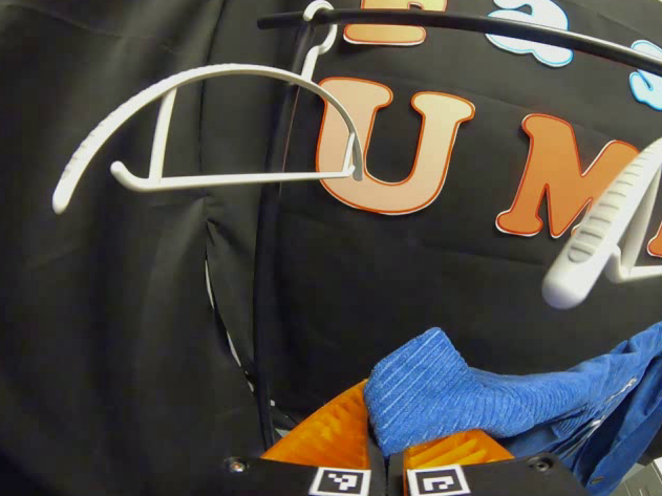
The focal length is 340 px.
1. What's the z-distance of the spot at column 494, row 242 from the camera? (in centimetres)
About 66.3 cm
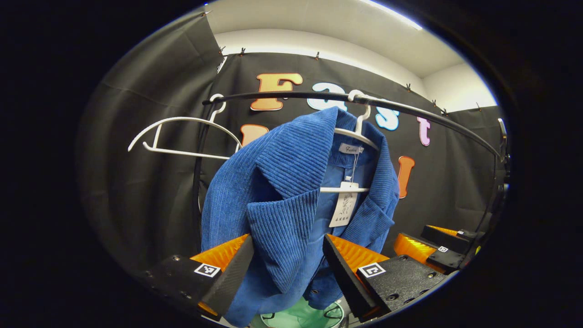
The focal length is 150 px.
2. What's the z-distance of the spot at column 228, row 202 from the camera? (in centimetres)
About 13.2 cm
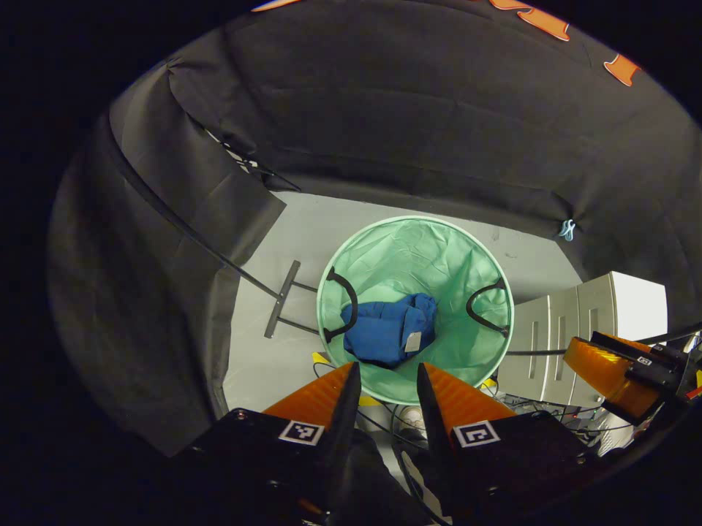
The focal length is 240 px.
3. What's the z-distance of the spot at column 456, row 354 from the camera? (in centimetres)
About 45.1 cm
